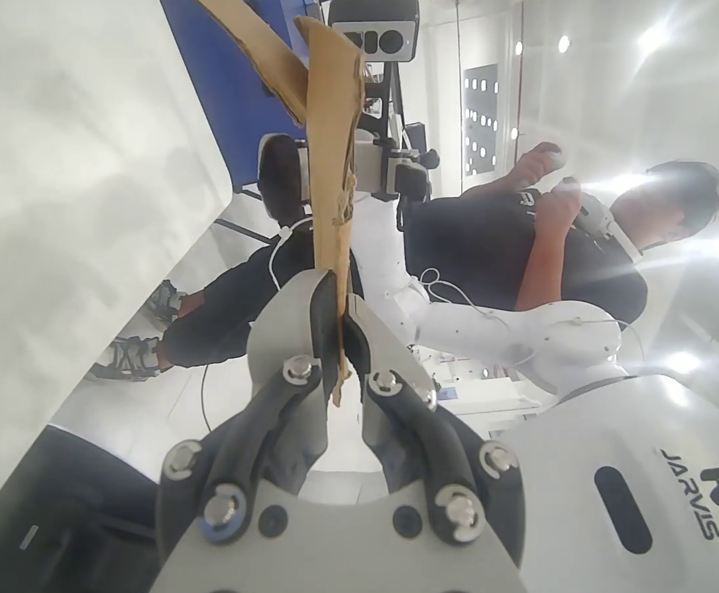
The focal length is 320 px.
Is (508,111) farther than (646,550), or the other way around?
(508,111)

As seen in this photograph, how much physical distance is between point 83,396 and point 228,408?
3.594ft

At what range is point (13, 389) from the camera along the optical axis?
18.8cm

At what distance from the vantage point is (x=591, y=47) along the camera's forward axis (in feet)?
15.37

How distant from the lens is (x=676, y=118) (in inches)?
152.92

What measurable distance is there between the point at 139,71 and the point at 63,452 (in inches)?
25.27

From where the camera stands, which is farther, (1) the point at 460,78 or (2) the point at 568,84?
(1) the point at 460,78

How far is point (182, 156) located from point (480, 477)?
50.6cm

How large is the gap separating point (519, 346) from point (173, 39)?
2.265 ft

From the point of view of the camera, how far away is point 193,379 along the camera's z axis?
4.398 ft

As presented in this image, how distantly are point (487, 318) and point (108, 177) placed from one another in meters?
0.53

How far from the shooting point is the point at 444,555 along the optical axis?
51 mm

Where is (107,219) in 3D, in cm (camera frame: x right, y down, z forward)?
(-24.4, -7.5, 28.8)

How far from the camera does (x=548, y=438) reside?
33.4cm

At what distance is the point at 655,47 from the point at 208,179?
613.3cm

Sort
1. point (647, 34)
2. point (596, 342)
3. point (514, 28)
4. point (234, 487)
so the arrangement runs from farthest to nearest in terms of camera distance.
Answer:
point (514, 28) → point (647, 34) → point (596, 342) → point (234, 487)

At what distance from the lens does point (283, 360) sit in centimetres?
10.1

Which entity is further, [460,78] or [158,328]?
[460,78]

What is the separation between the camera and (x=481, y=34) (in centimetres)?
597.9

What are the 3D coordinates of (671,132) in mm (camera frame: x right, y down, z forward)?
(4091, -2143, 4002)

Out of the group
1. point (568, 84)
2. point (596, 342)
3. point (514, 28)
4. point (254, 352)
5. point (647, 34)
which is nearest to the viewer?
point (254, 352)

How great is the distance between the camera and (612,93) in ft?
14.99

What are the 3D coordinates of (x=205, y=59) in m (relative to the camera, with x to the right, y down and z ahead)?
(-0.257, -0.398, 0.505)
